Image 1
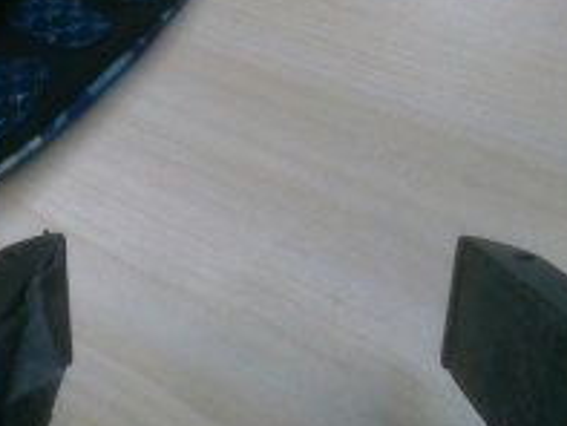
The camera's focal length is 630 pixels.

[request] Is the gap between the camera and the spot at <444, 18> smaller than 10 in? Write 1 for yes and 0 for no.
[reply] 1
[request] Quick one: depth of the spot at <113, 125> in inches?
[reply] Approximately 6.2 in
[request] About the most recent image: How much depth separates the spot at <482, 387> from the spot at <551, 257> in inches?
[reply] Approximately 2.0 in
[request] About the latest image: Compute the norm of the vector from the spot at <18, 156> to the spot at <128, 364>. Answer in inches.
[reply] Approximately 2.3 in
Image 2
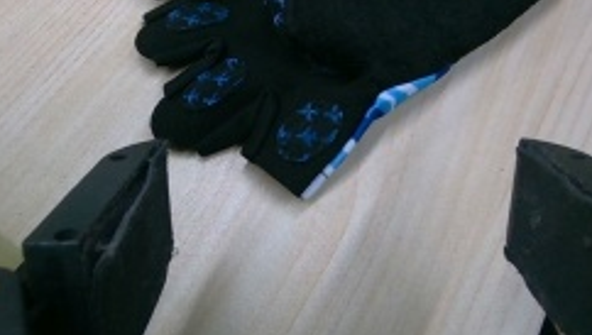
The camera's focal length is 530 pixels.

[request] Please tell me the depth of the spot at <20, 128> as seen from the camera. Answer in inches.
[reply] Approximately 5.7 in
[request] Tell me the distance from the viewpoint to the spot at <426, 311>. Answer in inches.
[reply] Approximately 4.9 in
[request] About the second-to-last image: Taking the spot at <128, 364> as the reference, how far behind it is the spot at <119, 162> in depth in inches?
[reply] Approximately 0.9 in
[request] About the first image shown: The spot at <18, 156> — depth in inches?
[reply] Approximately 5.7 in
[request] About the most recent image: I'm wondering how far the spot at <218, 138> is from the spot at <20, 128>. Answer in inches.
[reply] Approximately 2.2 in
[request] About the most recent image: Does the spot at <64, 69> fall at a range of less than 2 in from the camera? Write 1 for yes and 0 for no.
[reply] 0
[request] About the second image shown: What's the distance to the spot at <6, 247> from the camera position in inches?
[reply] Approximately 3.4 in
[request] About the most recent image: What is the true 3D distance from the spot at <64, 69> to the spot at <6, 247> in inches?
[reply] Approximately 3.2 in
